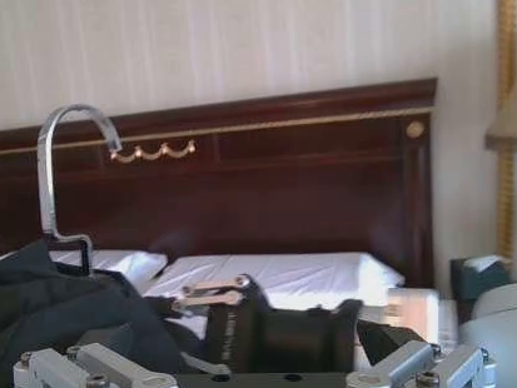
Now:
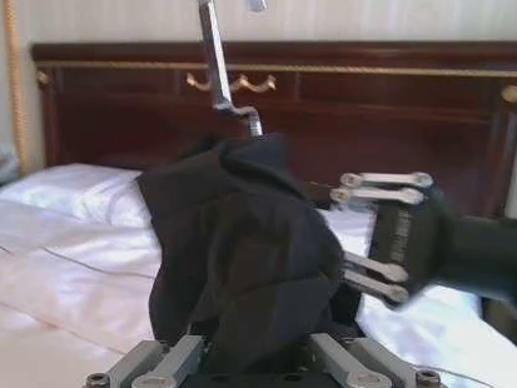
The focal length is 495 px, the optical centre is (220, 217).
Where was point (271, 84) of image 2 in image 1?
[191, 148]
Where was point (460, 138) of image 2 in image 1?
[377, 176]
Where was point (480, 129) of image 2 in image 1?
[393, 165]
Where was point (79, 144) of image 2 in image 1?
[12, 231]
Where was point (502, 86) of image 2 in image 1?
[405, 124]
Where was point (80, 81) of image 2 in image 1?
[4, 169]
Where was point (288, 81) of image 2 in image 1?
[208, 144]
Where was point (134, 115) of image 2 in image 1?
[63, 195]
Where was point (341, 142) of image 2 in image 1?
[267, 194]
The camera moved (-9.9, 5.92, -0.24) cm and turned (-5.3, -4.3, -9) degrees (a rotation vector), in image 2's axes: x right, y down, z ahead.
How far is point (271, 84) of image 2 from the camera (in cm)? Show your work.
Match in image 1: (191, 148)
Lens distortion: small
Corrected for the turn = (191, 148) rotated by (5.3, 4.3, 9) degrees = (243, 100)
Shift in x = 243 - 271 = -28 px
Pixels from centre = 243 - 220 = 23 px
Depth = (focal length * move right - pixels from centre * move ahead) / shift = (495 * (-9.9) - 23 * (-0.24)) / (-28) = (-4900.5 - (-5.52)) / (-28) = -4894.98 / (-28) = 174.8 cm
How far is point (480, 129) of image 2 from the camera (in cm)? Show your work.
Match in image 1: (393, 165)
Lens distortion: small
Corrected for the turn = (393, 165) rotated by (5.3, 4.3, 9) degrees = (448, 148)
Shift in x = 448 - 480 = -32 px
Pixels from centre = 448 - 220 = 228 px
Depth = (focal length * move right - pixels from centre * move ahead) / shift = (495 * (-9.9) - 228 * (-0.24)) / (-32) = (-4900.5 - (-54.72)) / (-32) = -4845.78 / (-32) = 151.4 cm
